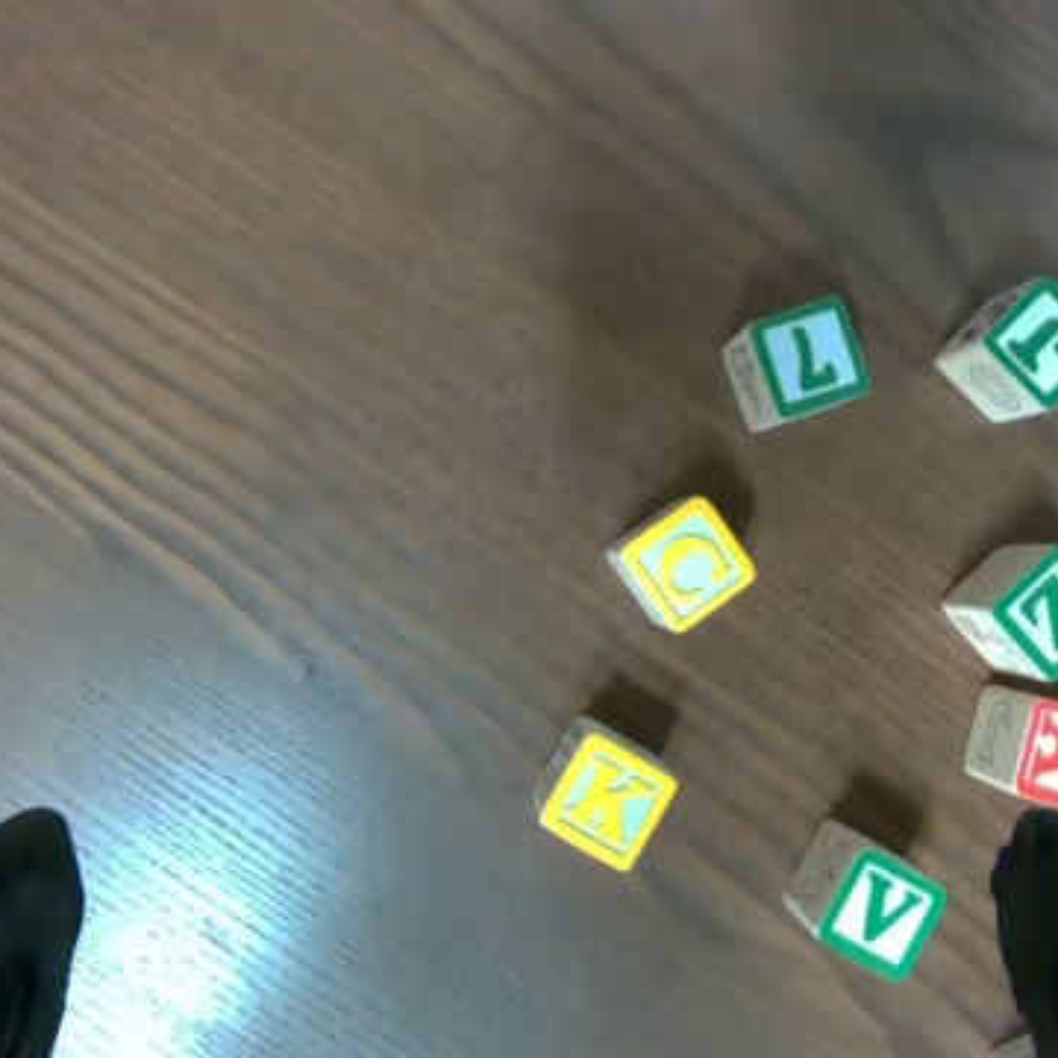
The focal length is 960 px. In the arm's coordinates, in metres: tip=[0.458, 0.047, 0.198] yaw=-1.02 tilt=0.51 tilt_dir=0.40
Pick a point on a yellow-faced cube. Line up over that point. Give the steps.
Yellow-faced cube: at (683, 562)
Going straight down, the gripper lands at: (471, 671)
Gap right in the picture ≈ 0.060 m
Gap up in the picture ≈ 0.034 m
Picture right, in the arm's axes = (cos(yaw), sin(yaw)) = (cos(-1.02), sin(-1.02)) = (0.523, -0.852)
Picture up, in the arm's axes = (-sin(yaw), cos(yaw)) = (0.852, 0.523)
Move = gap right × picture right + gap up × picture up = 0.060 × (0.523, -0.852) + 0.034 × (0.852, 0.523) = (0.060, -0.033) m
Target = tip + move = (0.458, 0.047) + (0.060, -0.033) = (0.518, 0.014) m
Distance to move = √(0.060² + (-0.033)²) = 0.068 m
Lined up already (within 0.02 m)? 0.068 ≥ 0.02, so no
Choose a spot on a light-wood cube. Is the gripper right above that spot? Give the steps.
Light-wood cube: at (794, 354)
Going straight down, the gripper lands at: (471, 671)
Gap right in the picture ≈ 0.092 m
Gap up in the picture ≈ 0.095 m
Picture right, in the arm's axes = (cos(yaw), sin(yaw)) = (cos(-1.02), sin(-1.02)) = (0.523, -0.852)
Picture up, in the arm's axes = (-sin(yaw), cos(yaw)) = (0.852, 0.523)
Move = gap right × picture right + gap up × picture up = 0.092 × (0.523, -0.852) + 0.095 × (0.852, 0.523) = (0.129, -0.029) m
Target = tip + move = (0.458, 0.047) + (0.129, -0.029) = (0.587, 0.018) m
Distance to move = √(0.129² + (-0.029)²) = 0.132 m
Lined up (within 0.02 m)? 0.132 ≥ 0.02, so no
